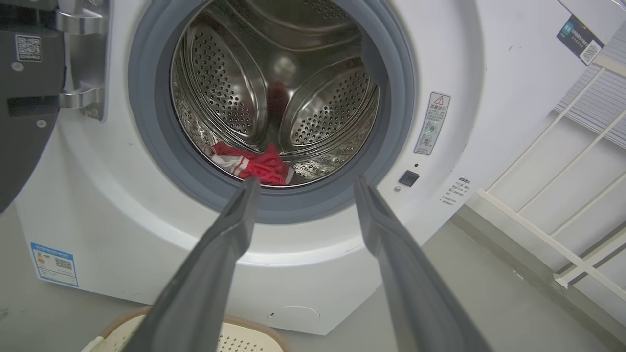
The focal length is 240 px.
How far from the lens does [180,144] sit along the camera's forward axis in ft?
1.168

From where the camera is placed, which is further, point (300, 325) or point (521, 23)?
point (300, 325)

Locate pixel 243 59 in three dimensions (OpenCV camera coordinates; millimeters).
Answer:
(-168, -277, 599)

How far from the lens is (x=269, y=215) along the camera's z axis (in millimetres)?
376

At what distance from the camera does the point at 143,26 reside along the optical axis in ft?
0.772

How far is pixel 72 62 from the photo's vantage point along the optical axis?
0.242 metres

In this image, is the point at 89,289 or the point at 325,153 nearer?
the point at 89,289

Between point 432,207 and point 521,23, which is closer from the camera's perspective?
point 521,23

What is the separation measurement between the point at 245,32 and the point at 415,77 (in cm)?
46.0

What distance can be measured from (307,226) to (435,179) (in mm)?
206

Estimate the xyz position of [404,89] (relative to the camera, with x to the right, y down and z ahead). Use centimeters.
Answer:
(10.9, -9.4, 27.8)

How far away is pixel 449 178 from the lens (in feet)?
1.082

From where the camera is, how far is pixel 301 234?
0.402 m

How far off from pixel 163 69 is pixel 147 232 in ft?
0.783

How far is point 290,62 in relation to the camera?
2.002 feet

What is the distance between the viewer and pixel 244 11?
0.546 m

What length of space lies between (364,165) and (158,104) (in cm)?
28.2

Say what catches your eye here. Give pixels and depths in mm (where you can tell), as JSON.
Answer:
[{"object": "white rack", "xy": [563, 220]}, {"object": "clothes", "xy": [255, 163], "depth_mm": 450}]
